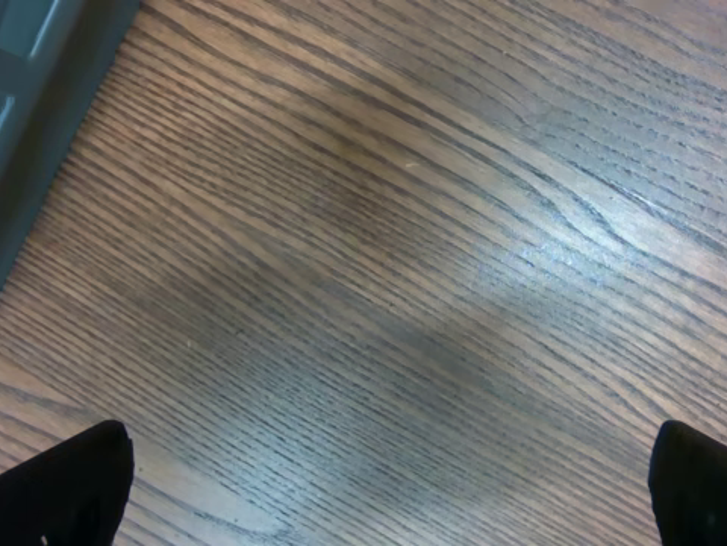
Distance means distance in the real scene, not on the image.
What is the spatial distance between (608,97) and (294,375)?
142 mm

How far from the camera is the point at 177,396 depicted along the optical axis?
7.35 inches

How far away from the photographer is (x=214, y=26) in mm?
170

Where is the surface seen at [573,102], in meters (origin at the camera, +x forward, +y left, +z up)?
(0.156, -0.068, 0.055)

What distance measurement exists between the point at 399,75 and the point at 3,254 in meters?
0.155

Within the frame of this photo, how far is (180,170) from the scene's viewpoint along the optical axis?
0.177m

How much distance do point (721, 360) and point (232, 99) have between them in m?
0.188

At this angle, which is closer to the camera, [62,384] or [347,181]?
[347,181]

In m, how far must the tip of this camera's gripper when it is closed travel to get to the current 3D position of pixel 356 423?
0.086

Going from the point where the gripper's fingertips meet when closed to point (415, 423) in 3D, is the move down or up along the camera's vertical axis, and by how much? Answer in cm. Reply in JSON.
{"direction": "down", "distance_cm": 2.0}

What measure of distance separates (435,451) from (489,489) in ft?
0.078

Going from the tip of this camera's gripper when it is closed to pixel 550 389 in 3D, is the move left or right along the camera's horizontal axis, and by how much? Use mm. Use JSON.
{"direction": "right", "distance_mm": 62}

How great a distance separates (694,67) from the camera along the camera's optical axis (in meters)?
0.150

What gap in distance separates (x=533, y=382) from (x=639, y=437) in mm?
41

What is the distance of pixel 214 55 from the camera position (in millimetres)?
171

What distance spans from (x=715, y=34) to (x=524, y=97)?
0.201 ft

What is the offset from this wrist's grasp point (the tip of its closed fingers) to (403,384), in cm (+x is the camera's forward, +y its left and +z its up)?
(7.9, -1.1, -0.5)

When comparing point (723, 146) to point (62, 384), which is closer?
point (723, 146)

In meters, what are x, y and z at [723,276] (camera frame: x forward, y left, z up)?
(0.155, -0.118, -0.001)

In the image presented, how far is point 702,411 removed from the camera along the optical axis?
161 mm

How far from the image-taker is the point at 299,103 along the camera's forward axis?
0.169 meters

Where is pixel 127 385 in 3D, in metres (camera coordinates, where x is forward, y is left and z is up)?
(0.189, 0.089, -0.043)

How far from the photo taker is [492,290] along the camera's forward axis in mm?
166

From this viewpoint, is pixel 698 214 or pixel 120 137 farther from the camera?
pixel 120 137

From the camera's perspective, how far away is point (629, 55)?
15.3 centimetres
